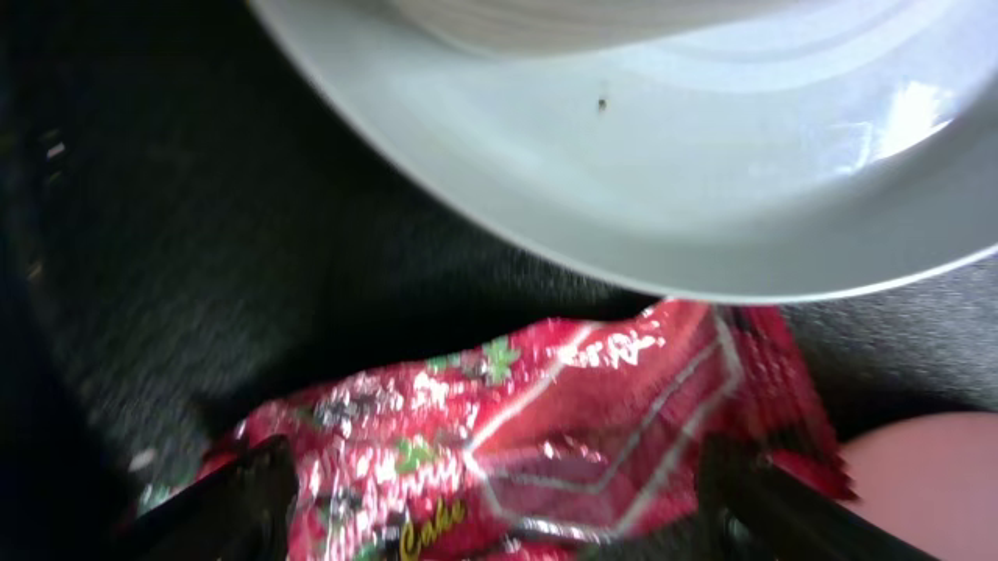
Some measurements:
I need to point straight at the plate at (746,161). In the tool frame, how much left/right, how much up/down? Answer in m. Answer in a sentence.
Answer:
To line the gripper up with the plate at (746,161) in its own frame, it should move 0.049 m right and 0.050 m up.
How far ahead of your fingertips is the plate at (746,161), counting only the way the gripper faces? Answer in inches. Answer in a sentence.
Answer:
The forward offset of the plate at (746,161) from the gripper's fingertips along the gripper's axis is 1.1 in.
